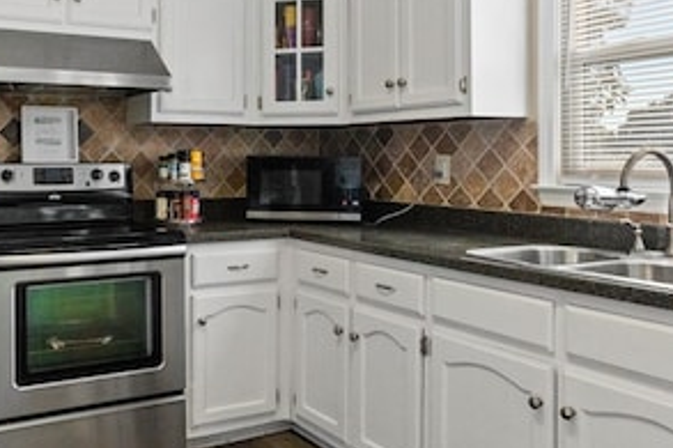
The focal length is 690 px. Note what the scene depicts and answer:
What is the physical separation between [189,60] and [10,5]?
2.67 feet

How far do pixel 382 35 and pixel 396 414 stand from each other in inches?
60.4

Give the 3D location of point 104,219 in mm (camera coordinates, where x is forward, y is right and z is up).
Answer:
(2973, -1041, 17)

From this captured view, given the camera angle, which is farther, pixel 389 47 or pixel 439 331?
pixel 389 47

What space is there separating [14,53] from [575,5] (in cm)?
212

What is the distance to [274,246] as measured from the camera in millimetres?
2935

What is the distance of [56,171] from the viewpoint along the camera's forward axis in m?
2.85

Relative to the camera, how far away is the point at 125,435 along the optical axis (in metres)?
2.53

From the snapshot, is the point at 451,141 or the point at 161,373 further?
the point at 451,141

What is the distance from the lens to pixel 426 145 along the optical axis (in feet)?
10.7

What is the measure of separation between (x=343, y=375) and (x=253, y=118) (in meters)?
1.23

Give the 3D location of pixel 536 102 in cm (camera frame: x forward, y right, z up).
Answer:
(285, 74, 47)

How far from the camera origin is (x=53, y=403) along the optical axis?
236cm

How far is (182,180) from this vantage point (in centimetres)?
312

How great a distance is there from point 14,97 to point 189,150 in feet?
2.89

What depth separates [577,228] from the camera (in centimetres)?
266

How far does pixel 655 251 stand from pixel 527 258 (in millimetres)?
372

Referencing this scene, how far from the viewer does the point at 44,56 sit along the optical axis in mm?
2480

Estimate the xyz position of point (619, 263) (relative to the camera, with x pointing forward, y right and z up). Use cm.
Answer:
(238, 84, -11)

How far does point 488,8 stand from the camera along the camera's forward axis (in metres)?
2.71
